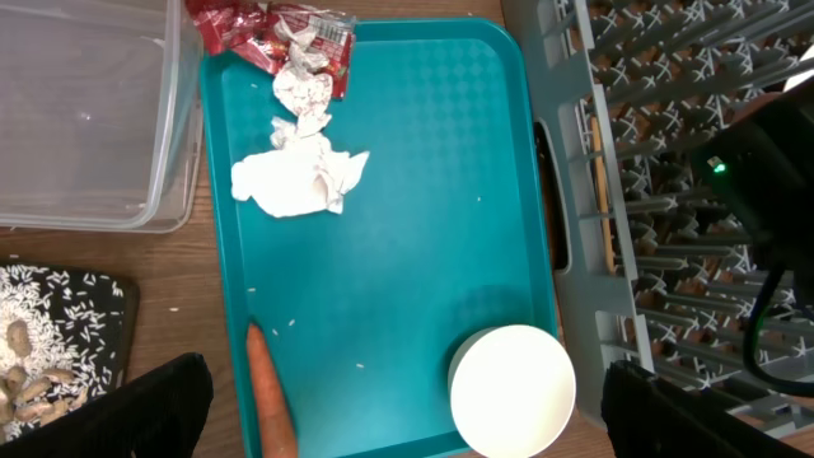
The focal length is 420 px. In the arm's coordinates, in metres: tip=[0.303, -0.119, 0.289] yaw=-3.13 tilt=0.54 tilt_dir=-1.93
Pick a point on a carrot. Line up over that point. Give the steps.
Carrot: at (272, 396)
Going straight down, the gripper lands at: (340, 279)
Error right in the image ≈ -0.056 m
Error up in the image ≈ -0.097 m
Image right, in the arm's axes = (cos(yaw), sin(yaw)) = (cos(-3.13), sin(-3.13)) = (-1.000, -0.012)
Image up, in the arm's axes = (-sin(yaw), cos(yaw)) = (0.012, -1.000)
Move = error right · image right + error up · image up = -0.056 · (-1.000, -0.012) + (-0.097) · (0.012, -1.000) = (0.055, 0.098) m
Target = tip + move = (0.303, -0.119) + (0.055, 0.098) = (0.358, -0.021) m
Distance to move = √(0.055² + 0.098²) = 0.112 m
Lined up to begin with (within 0.02 m)? 0.112 ≥ 0.02, so no
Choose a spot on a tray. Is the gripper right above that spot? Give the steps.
Tray: at (369, 285)
Going straight down, the gripper lands at: (340, 279)
Error right in the image ≈ 0.027 m
Error up in the image ≈ -0.005 m
Image right, in the arm's axes = (cos(yaw), sin(yaw)) = (cos(-3.13), sin(-3.13)) = (-1.000, -0.012)
Image up, in the arm's axes = (-sin(yaw), cos(yaw)) = (0.012, -1.000)
Move = error right · image right + error up · image up = 0.027 · (-1.000, -0.012) + (-0.005) · (0.012, -1.000) = (-0.027, 0.005) m
Target = tip + move = (0.303, -0.119) + (-0.027, 0.005) = (0.276, -0.114) m
Distance to move = √((-0.027)² + 0.005²) = 0.027 m
Lined up (within 0.02 m)? 0.027 ≥ 0.02, so no
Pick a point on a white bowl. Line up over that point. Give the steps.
White bowl: at (513, 381)
Going straight down, the gripper lands at: (340, 279)
Error right in the image ≈ 0.149 m
Error up in the image ≈ -0.087 m
Image right, in the arm's axes = (cos(yaw), sin(yaw)) = (cos(-3.13), sin(-3.13)) = (-1.000, -0.012)
Image up, in the arm's axes = (-sin(yaw), cos(yaw)) = (0.012, -1.000)
Move = error right · image right + error up · image up = 0.149 · (-1.000, -0.012) + (-0.087) · (0.012, -1.000) = (-0.150, 0.085) m
Target = tip + move = (0.303, -0.119) + (-0.150, 0.085) = (0.153, -0.034) m
Distance to move = √((-0.150)² + 0.085²) = 0.172 m
Lined up to begin with (within 0.02 m)? 0.172 ≥ 0.02, so no
